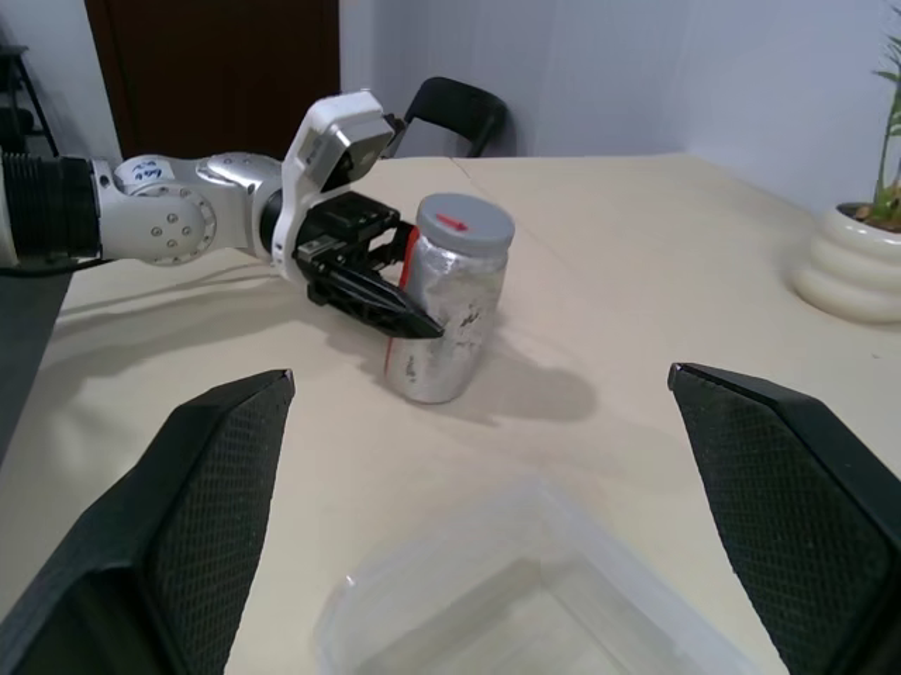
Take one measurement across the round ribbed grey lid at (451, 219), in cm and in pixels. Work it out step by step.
Actual size ≈ 5.0 cm
Edges: (420, 209), (511, 239)
Size in the image = √((511 - 420)² + (239 - 209)²) = 96 px
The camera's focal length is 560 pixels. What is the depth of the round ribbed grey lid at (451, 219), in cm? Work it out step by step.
Depth = focal length · actual size / size in the image = 560 · 5.0 / 96 = 29.2 cm
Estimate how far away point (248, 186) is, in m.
0.340
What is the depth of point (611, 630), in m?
0.229
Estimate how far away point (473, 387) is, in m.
0.353
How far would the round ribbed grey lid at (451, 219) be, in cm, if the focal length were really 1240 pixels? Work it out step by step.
Depth = focal length · actual size / size in the image = 1240 · 5.0 / 96 = 64.6 cm
